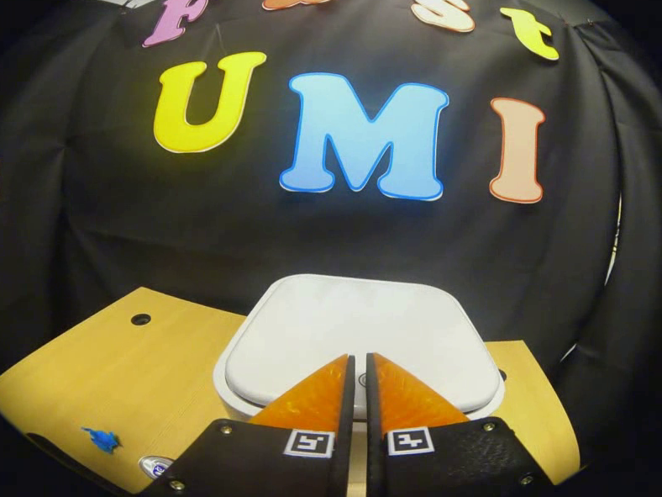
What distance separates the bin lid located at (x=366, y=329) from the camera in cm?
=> It's about 22.1 cm away.
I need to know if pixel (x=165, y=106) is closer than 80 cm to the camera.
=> yes
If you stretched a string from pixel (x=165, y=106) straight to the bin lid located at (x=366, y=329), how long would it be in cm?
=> It's about 72.4 cm.
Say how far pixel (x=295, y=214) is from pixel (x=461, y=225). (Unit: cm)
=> Roughly 36.2 cm in a straight line.
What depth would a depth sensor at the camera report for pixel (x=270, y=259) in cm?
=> It's about 60.0 cm away.
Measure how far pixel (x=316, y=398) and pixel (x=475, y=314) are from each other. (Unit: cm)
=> About 63.4 cm.
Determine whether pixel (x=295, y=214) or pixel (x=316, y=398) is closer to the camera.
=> It's pixel (x=316, y=398).
